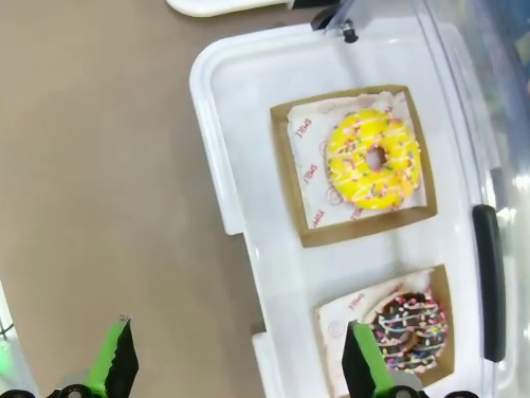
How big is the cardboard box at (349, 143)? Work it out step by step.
True size: about 13.7 cm
Endpoints: (338, 92), (369, 234)
Size in pixels = sqrt((369 - 338)^2 + (234 - 92)^2) = 145 px
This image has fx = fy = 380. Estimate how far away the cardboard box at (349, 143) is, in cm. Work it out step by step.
Distance = focal length * true size / size in pixels = 380 * 13.7 / 145 = 35.9 cm
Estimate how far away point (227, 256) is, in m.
0.370
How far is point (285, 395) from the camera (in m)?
0.370
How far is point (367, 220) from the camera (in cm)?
35.6
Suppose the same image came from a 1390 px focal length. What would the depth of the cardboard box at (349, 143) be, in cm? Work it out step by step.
Distance = focal length * true size / size in pixels = 1390 * 13.7 / 145 = 131.3 cm
